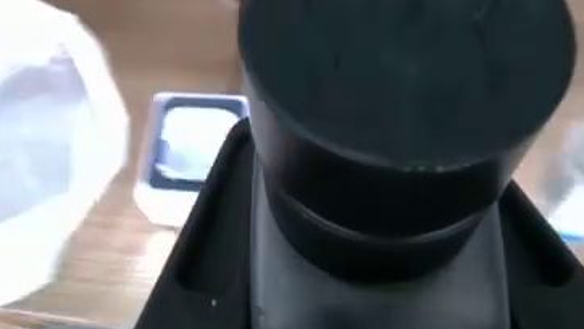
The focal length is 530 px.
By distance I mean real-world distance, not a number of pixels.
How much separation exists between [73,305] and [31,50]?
0.277 meters

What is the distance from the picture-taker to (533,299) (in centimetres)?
8.0

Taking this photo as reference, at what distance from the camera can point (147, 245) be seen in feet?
1.684

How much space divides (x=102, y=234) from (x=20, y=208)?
0.099 meters

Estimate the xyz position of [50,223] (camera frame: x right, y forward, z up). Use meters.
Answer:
(-0.203, 0.449, -0.049)

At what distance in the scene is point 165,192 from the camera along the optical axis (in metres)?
0.469

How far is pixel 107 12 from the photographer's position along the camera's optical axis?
653 mm

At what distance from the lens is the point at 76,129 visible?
1.900 feet

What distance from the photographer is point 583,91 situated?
0.532 meters

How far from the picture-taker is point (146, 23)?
64.0 cm

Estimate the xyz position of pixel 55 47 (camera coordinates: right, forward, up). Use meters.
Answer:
(-0.239, 0.537, 0.119)

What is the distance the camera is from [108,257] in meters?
0.515

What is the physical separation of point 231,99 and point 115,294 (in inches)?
8.40
